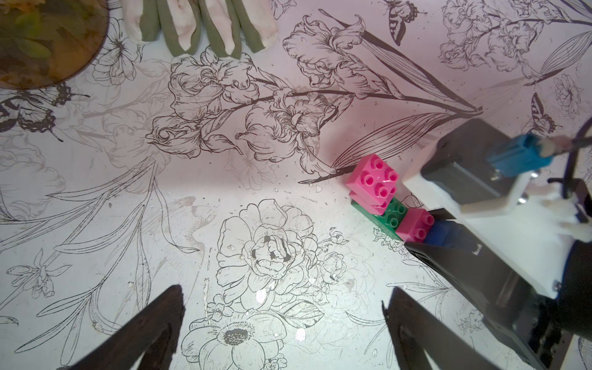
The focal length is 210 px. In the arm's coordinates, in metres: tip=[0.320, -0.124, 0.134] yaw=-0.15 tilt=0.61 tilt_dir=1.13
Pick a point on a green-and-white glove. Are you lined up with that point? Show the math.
Green-and-white glove: pixel (219, 28)
Where the gripper would land if it went straight down: (263, 247)
Offset right in the image ≈ -0.048 m
Offset up in the image ≈ 0.205 m
Image right, in the arm's axes = (cos(yaw), sin(yaw)) = (cos(-0.15), sin(-0.15)) = (0.989, -0.149)
Image up, in the arm's axes = (-sin(yaw), cos(yaw)) = (0.149, 0.989)
Move = offset right * image right + offset up * image up = -0.048 * (0.989, -0.149) + 0.205 * (0.149, 0.989) = (-0.017, 0.210) m
Goal = tip + move = (0.320, -0.124) + (-0.017, 0.210) = (0.303, 0.086) m
Distance to move = sqrt((-0.017)^2 + 0.210^2) = 0.211 m
Lined up (within 0.02 m)? 0.211 >= 0.02, so no
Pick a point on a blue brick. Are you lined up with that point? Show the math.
Blue brick: pixel (443, 235)
Where the gripper would land if it went straight down: (263, 247)
Offset right in the image ≈ 0.153 m
Offset up in the image ≈ 0.015 m
Image right, in the arm's axes = (cos(yaw), sin(yaw)) = (cos(-0.15), sin(-0.15)) = (0.989, -0.149)
Image up, in the arm's axes = (-sin(yaw), cos(yaw)) = (0.149, 0.989)
Move = offset right * image right + offset up * image up = 0.153 * (0.989, -0.149) + 0.015 * (0.149, 0.989) = (0.154, -0.008) m
Goal = tip + move = (0.320, -0.124) + (0.154, -0.008) = (0.474, -0.132) m
Distance to move = sqrt(0.154^2 + (-0.008)^2) = 0.154 m
Lined up (within 0.02 m)? 0.154 >= 0.02, so no
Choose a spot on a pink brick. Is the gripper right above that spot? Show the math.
Pink brick: pixel (415, 226)
Where the gripper would land if it went straight down: (263, 247)
Offset right in the image ≈ 0.143 m
Offset up in the image ≈ 0.022 m
Image right, in the arm's axes = (cos(yaw), sin(yaw)) = (cos(-0.15), sin(-0.15)) = (0.989, -0.149)
Image up, in the arm's axes = (-sin(yaw), cos(yaw)) = (0.149, 0.989)
Move = offset right * image right + offset up * image up = 0.143 * (0.989, -0.149) + 0.022 * (0.149, 0.989) = (0.145, 0.000) m
Goal = tip + move = (0.320, -0.124) + (0.145, 0.000) = (0.465, -0.124) m
Distance to move = sqrt(0.145^2 + 0.000^2) = 0.145 m
Lined up (within 0.02 m)? 0.145 >= 0.02, so no
